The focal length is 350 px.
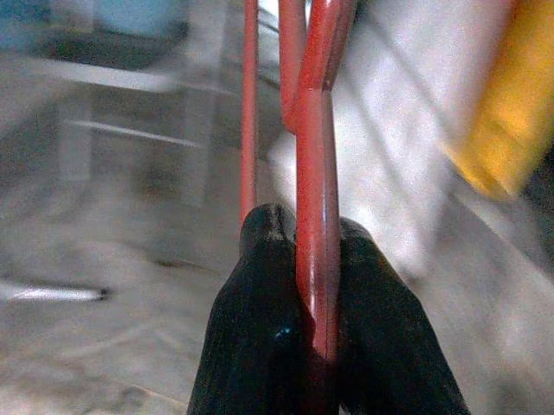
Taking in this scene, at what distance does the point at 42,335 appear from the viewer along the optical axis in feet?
2.585

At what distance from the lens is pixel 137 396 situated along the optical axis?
0.711m

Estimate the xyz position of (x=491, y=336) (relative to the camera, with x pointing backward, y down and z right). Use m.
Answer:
(-0.832, 0.306, 0.505)

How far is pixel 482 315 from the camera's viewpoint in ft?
2.820

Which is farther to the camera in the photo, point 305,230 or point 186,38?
point 186,38

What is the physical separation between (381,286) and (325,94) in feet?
0.125

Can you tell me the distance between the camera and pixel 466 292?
0.892 metres

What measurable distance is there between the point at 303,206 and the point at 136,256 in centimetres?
91.0

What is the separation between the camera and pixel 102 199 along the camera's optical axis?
1.009m

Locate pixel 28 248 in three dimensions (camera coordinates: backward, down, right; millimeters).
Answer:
(-892, 102, -642)

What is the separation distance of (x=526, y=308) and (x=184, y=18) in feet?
3.863

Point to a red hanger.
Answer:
[318, 163]

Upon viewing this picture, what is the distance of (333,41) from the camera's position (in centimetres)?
6.3

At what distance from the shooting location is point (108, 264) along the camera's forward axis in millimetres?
874

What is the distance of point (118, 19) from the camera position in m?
0.889

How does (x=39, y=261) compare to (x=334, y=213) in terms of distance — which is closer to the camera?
(x=334, y=213)

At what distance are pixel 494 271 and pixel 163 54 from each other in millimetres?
1022
